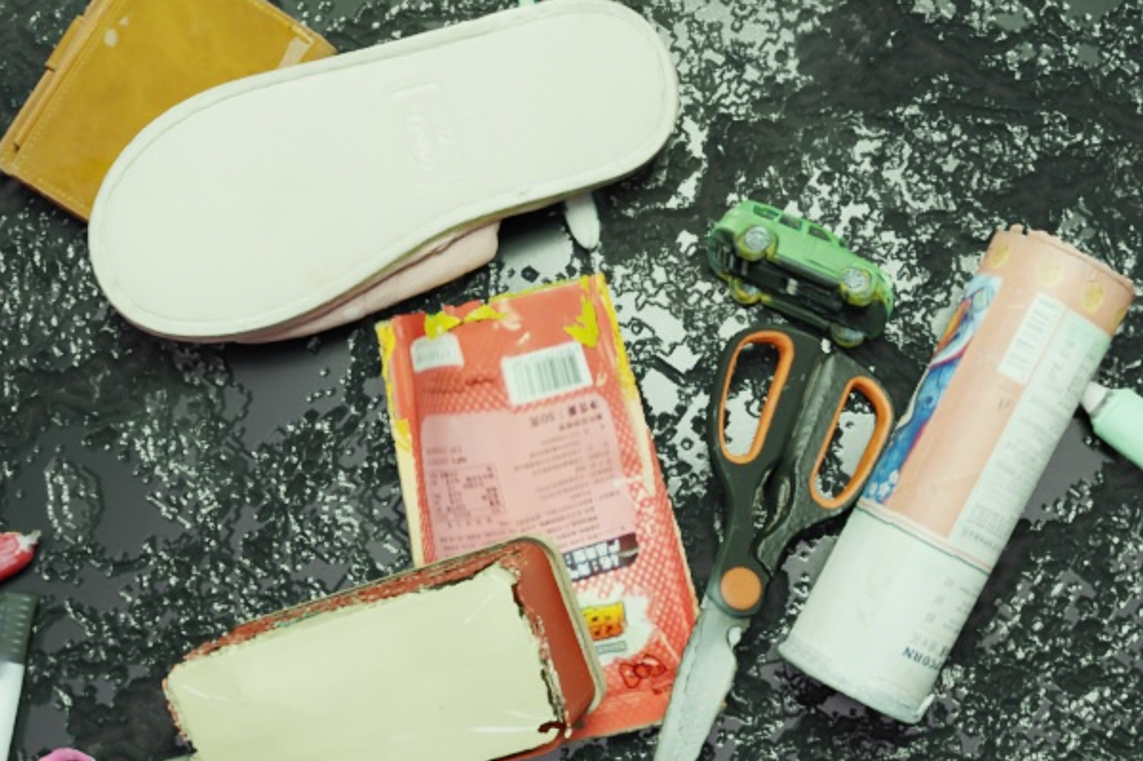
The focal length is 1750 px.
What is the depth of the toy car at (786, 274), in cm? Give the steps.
Edges: (708, 231), (891, 310)
Real span across the line of sight ≈ 9.2 cm
Span in pixels = √((891 - 708)² + (310 - 231)²) = 199 px
Distance = focal length × real span / span in pixels = 1750 × 9.2 / 199 = 80.9 cm
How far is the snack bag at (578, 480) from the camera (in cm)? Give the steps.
Edges: (477, 301), (597, 739)
Real span across the line of sight ≈ 20.4 cm
Span in pixels = √((597 - 477)² + (739 - 301)²) = 454 px
Distance = focal length × real span / span in pixels = 1750 × 20.4 / 454 = 78.6 cm
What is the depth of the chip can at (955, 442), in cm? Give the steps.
Edges: (1075, 247), (845, 697)
Real span across the line of sight ≈ 22.4 cm
Span in pixels = √((1075 - 845)² + (697 - 247)²) = 505 px
Distance = focal length × real span / span in pixels = 1750 × 22.4 / 505 = 77.6 cm
